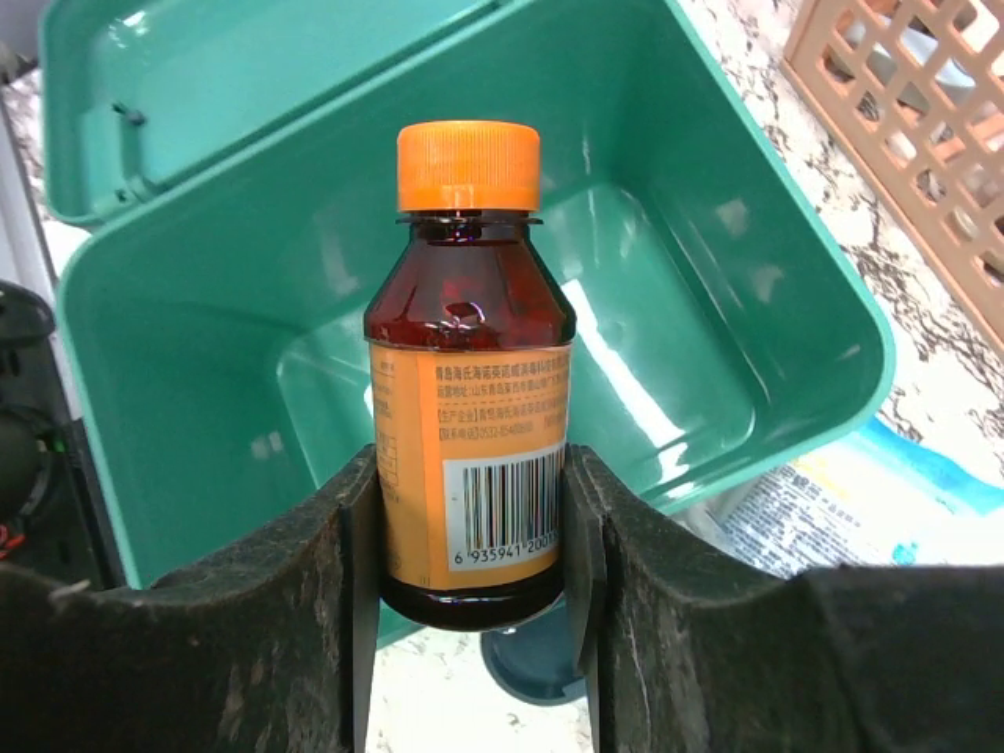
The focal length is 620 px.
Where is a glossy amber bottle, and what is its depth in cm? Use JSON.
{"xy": [468, 325], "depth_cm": 10.9}
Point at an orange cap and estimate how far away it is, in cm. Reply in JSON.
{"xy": [455, 163], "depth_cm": 11.0}
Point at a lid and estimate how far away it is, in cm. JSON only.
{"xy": [159, 85], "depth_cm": 36.5}
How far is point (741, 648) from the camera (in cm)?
4.9
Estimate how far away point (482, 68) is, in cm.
20.0
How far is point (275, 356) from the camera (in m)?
0.309
